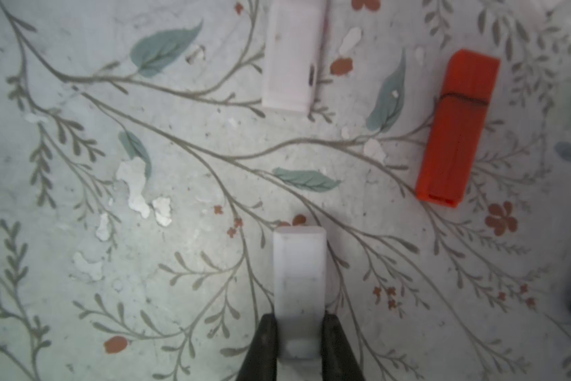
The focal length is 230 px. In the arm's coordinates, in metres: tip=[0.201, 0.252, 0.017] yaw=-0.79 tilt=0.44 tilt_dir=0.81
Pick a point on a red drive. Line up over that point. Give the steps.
Red drive: at (458, 131)
Where the gripper would land: (300, 329)
Offset right in the image ~ 0.060 m
Offset up in the image ~ 0.076 m
Image right, in the arm's axes = (cos(yaw), sin(yaw)) = (cos(-0.79), sin(-0.79)) = (0.704, -0.710)
Image up, in the arm's axes = (-sin(yaw), cos(yaw)) = (0.710, 0.704)
Move = offset right * image right + offset up * image up = 0.060 * (0.704, -0.710) + 0.076 * (0.710, 0.704) = (0.096, 0.011) m
New position = tip + move = (0.201, 0.252) + (0.096, 0.011) = (0.297, 0.263) m
Length of the move = sqrt(0.096**2 + 0.011**2) = 0.097 m
Already lined up (within 0.02 m)? 0.097 >= 0.02, so no
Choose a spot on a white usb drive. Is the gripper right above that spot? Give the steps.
White usb drive: at (298, 274)
Where the gripper would land: (300, 329)
Offset right in the image ~ -0.001 m
Offset up in the image ~ 0.023 m
Image right, in the arm's axes = (cos(yaw), sin(yaw)) = (cos(-0.79), sin(-0.79)) = (0.704, -0.710)
Image up, in the arm's axes = (-sin(yaw), cos(yaw)) = (0.710, 0.704)
Move = offset right * image right + offset up * image up = -0.001 * (0.704, -0.710) + 0.023 * (0.710, 0.704) = (0.016, 0.017) m
New position = tip + move = (0.201, 0.252) + (0.016, 0.017) = (0.217, 0.269) m
Length of the move = sqrt(0.016**2 + 0.017**2) = 0.023 m
Lined up (within 0.02 m)? 0.023 >= 0.02, so no
